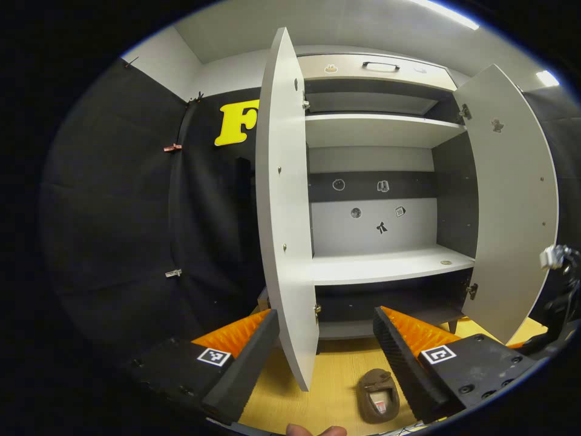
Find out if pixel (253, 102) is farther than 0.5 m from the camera yes
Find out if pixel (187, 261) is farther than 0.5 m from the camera yes
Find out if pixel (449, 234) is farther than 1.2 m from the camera no
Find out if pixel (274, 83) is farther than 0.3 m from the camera no
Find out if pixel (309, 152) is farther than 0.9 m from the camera no
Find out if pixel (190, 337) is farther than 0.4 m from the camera yes
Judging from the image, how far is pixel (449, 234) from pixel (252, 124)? 1.078 m
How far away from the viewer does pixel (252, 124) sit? 0.914 m
